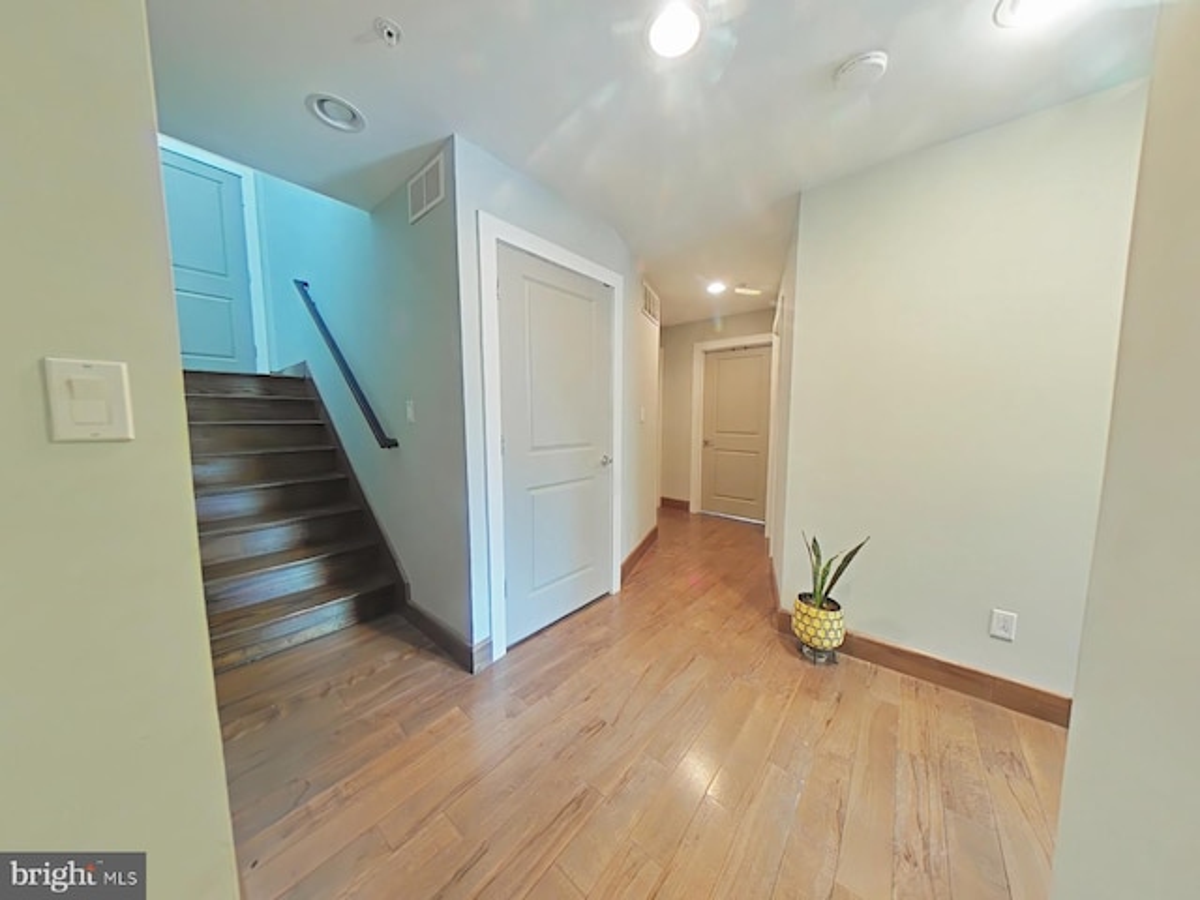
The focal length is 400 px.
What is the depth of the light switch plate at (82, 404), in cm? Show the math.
Opposite edges: (45, 398), (131, 398)
Actual size ≈ 12.8 cm
Apparent size = 131 - 45 = 86 px
Distance = focal length * actual size / apparent size = 400 * 12.8 / 86 = 59.5 cm
